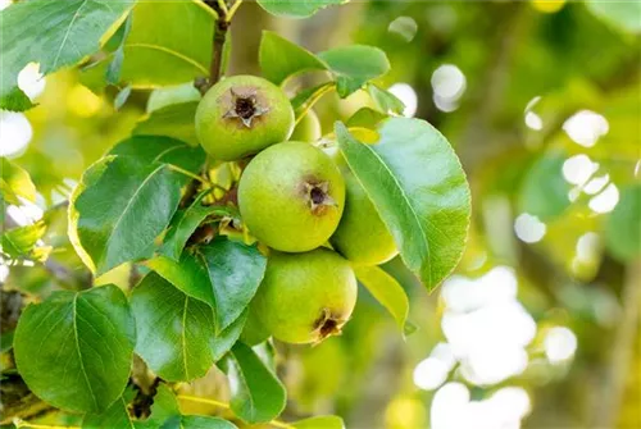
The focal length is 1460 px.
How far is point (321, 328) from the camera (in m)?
0.530
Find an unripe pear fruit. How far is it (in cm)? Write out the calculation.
Position in the image: (362, 227)
Endpoints: (339, 154), (373, 264)
Size in the image = √((373 - 339)² + (264 - 154)²) = 115 px
True size ≈ 4.2 cm
Distance from the camera = focal length × true size / size in the image = 1460 × 4.2 / 115 = 53.3 cm
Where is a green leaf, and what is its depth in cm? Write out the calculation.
Position in the image: (414, 192)
Endpoints: (381, 123), (451, 269)
Size in the image = √((451 - 381)² + (269 - 123)²) = 162 px
True size ≈ 5.5 cm
Distance from the camera = focal length × true size / size in the image = 1460 × 5.5 / 162 = 49.6 cm
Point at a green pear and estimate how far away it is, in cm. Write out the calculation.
Position in the image: (305, 296)
Endpoints: (259, 318), (353, 273)
Size in the image = √((353 - 259)² + (318 - 273)²) = 104 px
True size ≈ 3.7 cm
Distance from the camera = focal length × true size / size in the image = 1460 × 3.7 / 104 = 51.9 cm
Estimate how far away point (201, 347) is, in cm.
50.3
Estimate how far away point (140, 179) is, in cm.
53.8
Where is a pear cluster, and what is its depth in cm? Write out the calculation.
Position in the image: (294, 209)
Endpoints: (242, 76), (337, 332)
Size in the image = √((337 - 242)² + (332 - 76)²) = 273 px
True size ≈ 9.8 cm
Distance from the camera = focal length × true size / size in the image = 1460 × 9.8 / 273 = 52.4 cm
